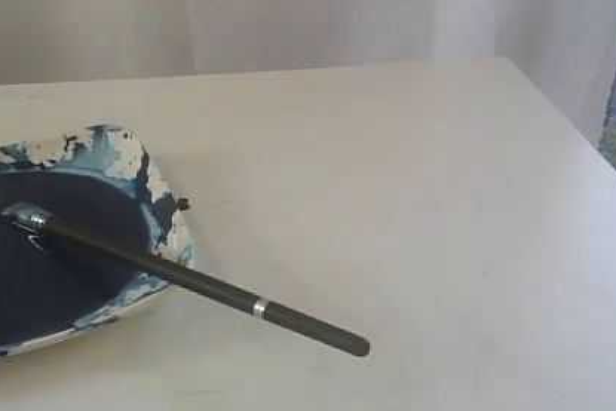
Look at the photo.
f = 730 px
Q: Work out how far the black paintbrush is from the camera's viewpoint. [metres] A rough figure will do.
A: 0.47 m
